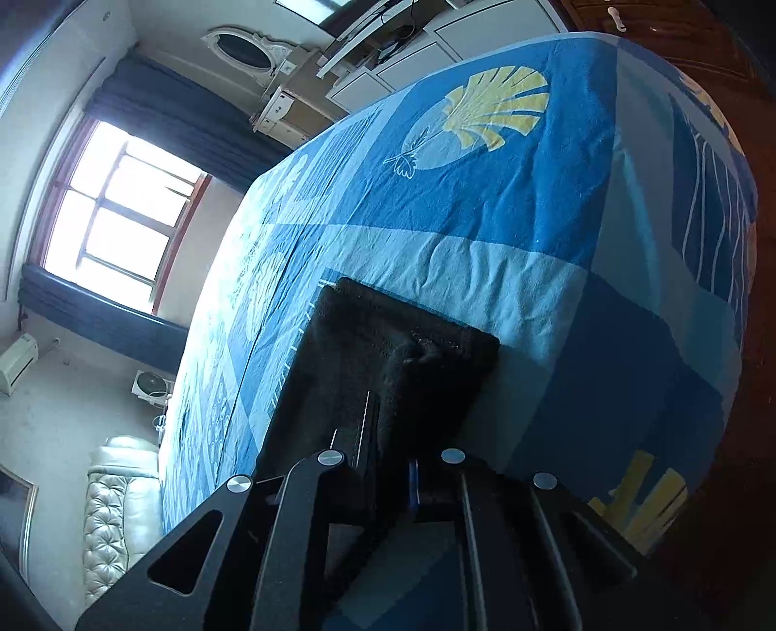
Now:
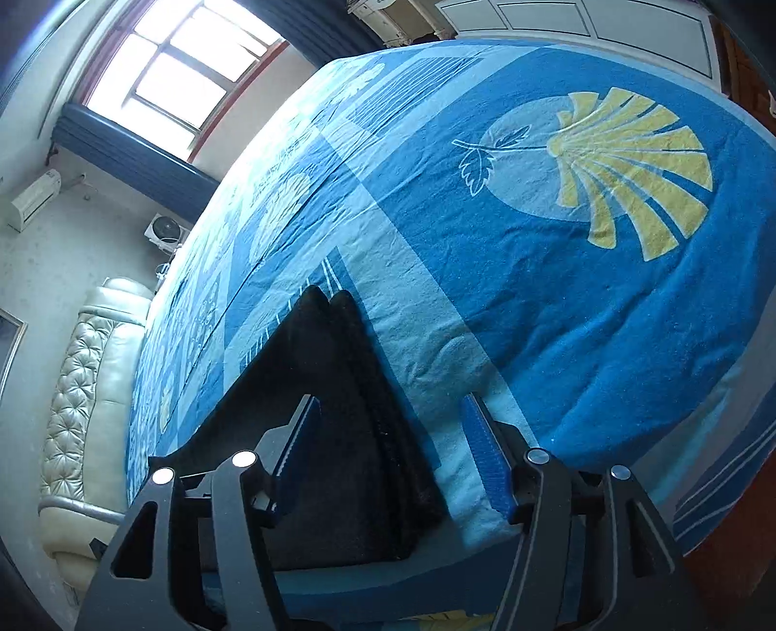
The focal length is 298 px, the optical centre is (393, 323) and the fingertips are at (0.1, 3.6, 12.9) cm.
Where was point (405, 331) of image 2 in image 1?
[401, 268]
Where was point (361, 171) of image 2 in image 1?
[324, 219]
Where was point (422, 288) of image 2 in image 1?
[402, 239]
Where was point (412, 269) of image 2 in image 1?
[390, 237]
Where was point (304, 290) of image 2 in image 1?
[311, 307]
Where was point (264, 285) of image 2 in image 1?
[270, 341]
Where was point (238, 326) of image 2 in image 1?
[256, 389]
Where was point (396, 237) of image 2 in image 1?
[370, 230]
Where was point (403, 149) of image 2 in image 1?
[350, 187]
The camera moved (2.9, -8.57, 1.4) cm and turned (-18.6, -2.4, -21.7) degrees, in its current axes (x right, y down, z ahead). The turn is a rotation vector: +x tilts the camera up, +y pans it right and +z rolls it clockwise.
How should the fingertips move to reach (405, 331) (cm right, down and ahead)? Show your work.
Same point in image 1: (401, 268)
Lens distortion: small
With the camera's turn undone = (401, 268) rotated by (18.6, 2.4, 21.7) degrees = (457, 170)
Shift in y = 170 - 331 = -161 px
Pixels from centre = 170 - 323 = -153 px
Depth = (focal length * move down - pixels from centre * move ahead) / shift = (298 * (-8.57) - (-153) * 1.4) / (-161) = (-2553.86 - (-214.2)) / (-161) = -2339.66 / (-161) = 14.5 cm
Right of the camera = (x - centre x) * depth / focal length = (405 - 393) * 14.5 / 298 = 0.6 cm
Down from the camera = (y - centre y) * depth / focal length = (331 - 323) * 14.5 / 298 = 0.4 cm
From the fingertips = (right, down, depth) - fingertips = (0.6, 0.4, 14.5) - (0.1, 3.6, 12.9) = (0.5, -3.2, 1.6) cm
Between the fingers? no
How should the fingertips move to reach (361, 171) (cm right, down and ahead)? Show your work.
Same point in image 1: (324, 219)
Lens distortion: noticeable, but triangulation still works here
With the camera's turn undone = (324, 219) rotated by (18.6, 2.4, 21.7) degrees = (396, 74)
Shift in y = 74 - 171 = -97 px
Pixels from centre = 74 - 323 = -249 px
Depth = (focal length * move down - pixels from centre * move ahead) / shift = (298 * (-8.57) - (-249) * 1.4) / (-97) = (-2553.86 - (-348.6)) / (-97) = -2205.26 / (-97) = 22.7 cm
Right of the camera: about -2.7 cm
Down from the camera: about -12.8 cm
From the fingertips = (right, down, depth) - fingertips = (-2.7, -12.8, 22.7) - (0.1, 3.6, 12.9) = (-2.8, -16.4, 9.8) cm
Between the fingers? no
